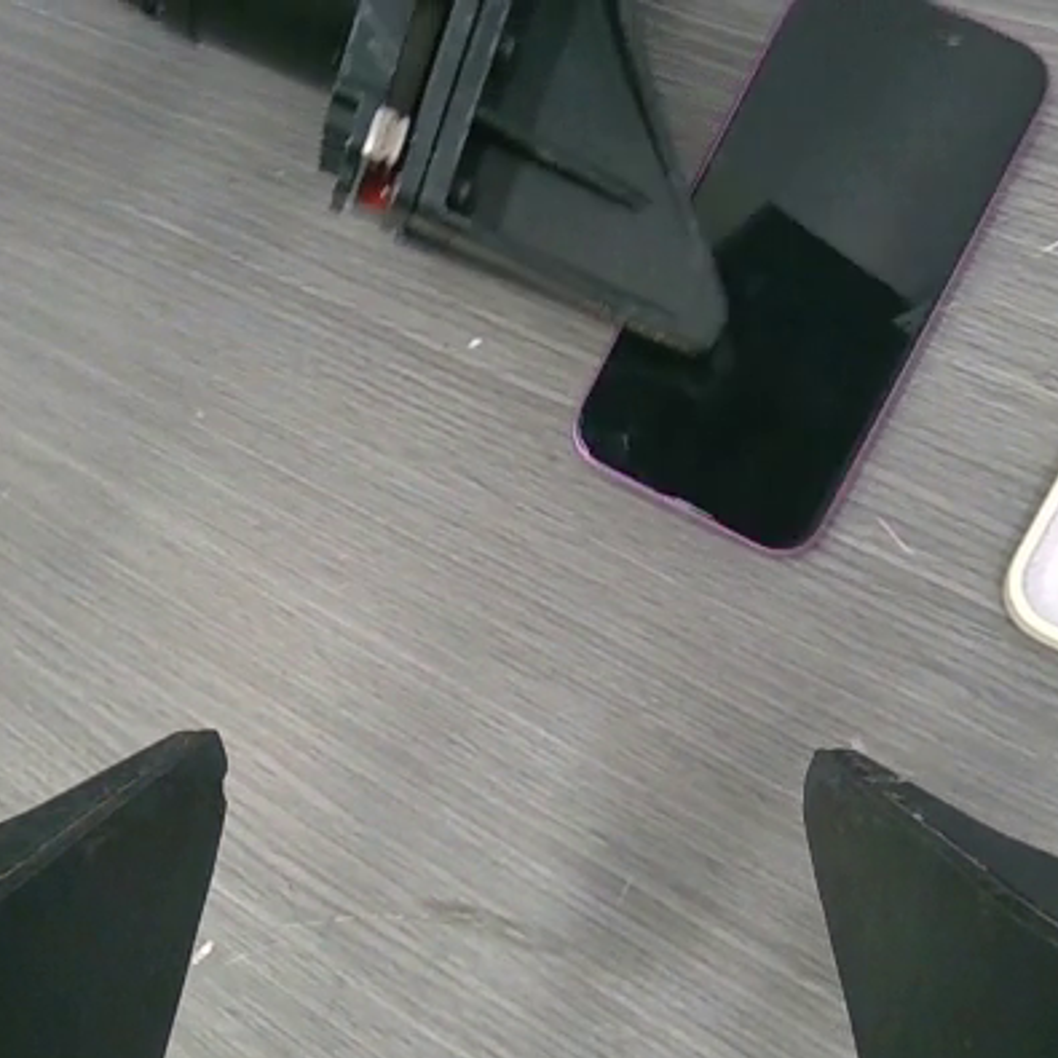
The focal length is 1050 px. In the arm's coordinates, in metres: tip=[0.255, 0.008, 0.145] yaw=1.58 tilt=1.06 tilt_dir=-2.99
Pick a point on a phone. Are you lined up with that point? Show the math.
Phone: at (885, 113)
Going straight down, the gripper lands at: (642, 795)
Offset right in the image ≈ 0.070 m
Offset up in the image ≈ 0.179 m
Image right, in the arm's axes = (cos(yaw), sin(yaw)) = (cos(1.58), sin(1.58)) = (-0.009, 1.000)
Image up, in the arm's axes = (-sin(yaw), cos(yaw)) = (-1.000, -0.009)
Move = offset right × image right + offset up × image up = 0.070 × (-0.009, 1.000) + 0.179 × (-1.000, -0.009) = (-0.180, 0.068) m
New position = tip + move = (0.255, 0.008) + (-0.180, 0.068) = (0.075, 0.076) m
Distance to move = √((-0.180)² + 0.068²) = 0.192 m
Lined up (within 0.02 m)? 0.192 ≥ 0.02, so no
